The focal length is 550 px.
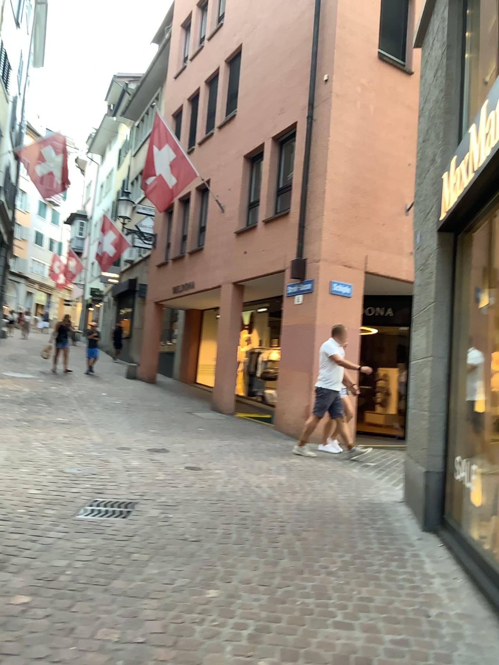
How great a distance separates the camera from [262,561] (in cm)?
336

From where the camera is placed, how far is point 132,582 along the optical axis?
116 inches

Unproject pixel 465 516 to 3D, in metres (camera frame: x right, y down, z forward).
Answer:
(1.55, 1.37, 3.97)

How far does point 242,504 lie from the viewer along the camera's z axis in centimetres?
452

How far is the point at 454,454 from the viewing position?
4.32m

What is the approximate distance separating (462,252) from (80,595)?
3659mm

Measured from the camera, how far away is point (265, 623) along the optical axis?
2.60 metres

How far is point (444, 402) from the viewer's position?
4.42 m

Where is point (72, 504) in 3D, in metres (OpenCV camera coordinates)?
(-1.34, 1.36, 4.22)

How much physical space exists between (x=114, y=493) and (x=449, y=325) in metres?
3.05

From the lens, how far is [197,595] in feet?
9.34

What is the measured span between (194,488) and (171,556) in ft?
5.03

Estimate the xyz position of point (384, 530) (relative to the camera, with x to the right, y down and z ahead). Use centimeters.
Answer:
(101, 153, 413)

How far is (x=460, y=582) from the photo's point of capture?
3186 millimetres

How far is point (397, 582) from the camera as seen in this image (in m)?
3.16
